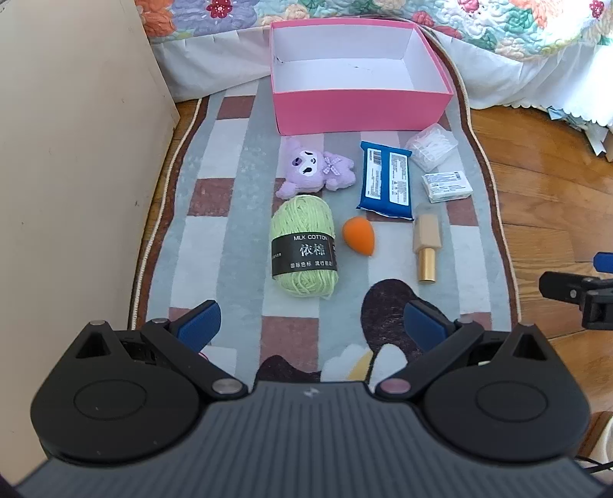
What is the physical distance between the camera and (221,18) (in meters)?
0.378

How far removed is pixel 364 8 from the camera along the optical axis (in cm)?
39.0

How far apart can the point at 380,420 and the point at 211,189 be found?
1.388 feet

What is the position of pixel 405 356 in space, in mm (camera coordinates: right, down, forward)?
(122, 135, 323)

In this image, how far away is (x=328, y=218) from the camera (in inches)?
13.26

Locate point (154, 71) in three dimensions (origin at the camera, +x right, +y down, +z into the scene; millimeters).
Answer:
(-254, -290, 357)

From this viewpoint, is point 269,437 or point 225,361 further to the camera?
point 225,361

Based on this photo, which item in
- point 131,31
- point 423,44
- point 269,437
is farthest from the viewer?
point 423,44

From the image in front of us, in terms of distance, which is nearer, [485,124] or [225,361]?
[225,361]

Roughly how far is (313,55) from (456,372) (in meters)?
0.599

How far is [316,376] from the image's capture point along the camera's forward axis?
1.046ft

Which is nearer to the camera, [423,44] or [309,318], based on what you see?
[309,318]

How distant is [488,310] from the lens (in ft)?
1.116

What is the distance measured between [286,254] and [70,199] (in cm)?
25.6

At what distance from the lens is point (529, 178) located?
0.436 meters

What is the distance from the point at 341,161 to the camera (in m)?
0.397

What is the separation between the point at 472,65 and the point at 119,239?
0.683 m

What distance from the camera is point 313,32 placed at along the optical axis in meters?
0.425

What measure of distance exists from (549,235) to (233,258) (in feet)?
1.814

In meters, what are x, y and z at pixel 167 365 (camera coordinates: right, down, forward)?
(-0.040, 0.034, 0.071)

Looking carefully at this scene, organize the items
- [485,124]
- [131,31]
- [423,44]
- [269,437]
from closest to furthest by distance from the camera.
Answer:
[269,437], [131,31], [423,44], [485,124]

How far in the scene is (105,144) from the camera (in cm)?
28.1

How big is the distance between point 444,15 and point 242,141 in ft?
1.450
